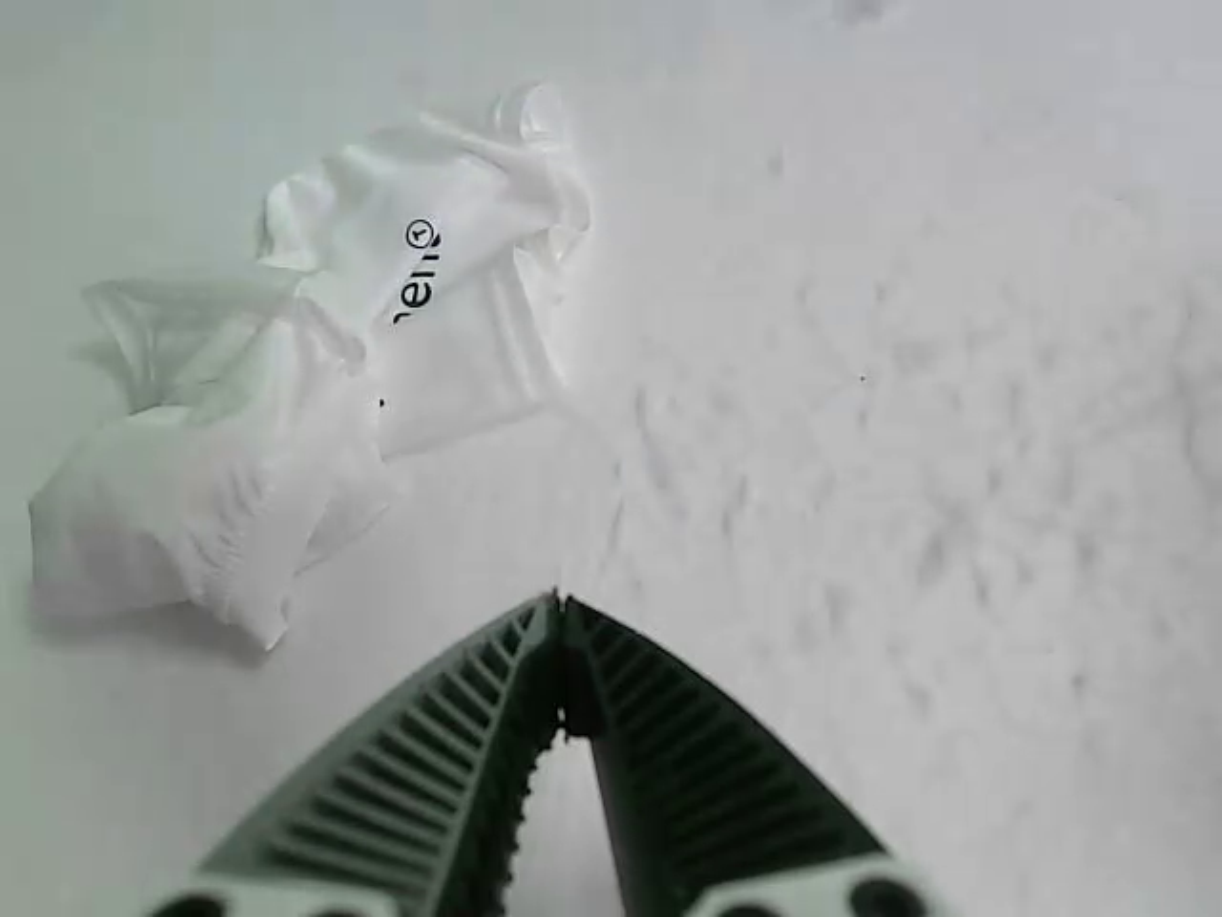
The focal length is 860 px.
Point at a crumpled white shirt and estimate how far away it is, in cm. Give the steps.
Pixel: (325, 411)
Opposite edges: (33, 550), (576, 247)
Apparent size = √((576 − 33)² + (550 − 247)²) = 622 px
Physical size ≈ 22.6 cm
Distance = focal length × physical size ÷ apparent size = 860 × 22.6 ÷ 622 = 31.2 cm
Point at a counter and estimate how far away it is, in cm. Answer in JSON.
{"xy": [917, 383], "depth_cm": 31.3}
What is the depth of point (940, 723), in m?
0.280
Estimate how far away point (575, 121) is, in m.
0.370
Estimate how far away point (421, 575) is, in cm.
32.2
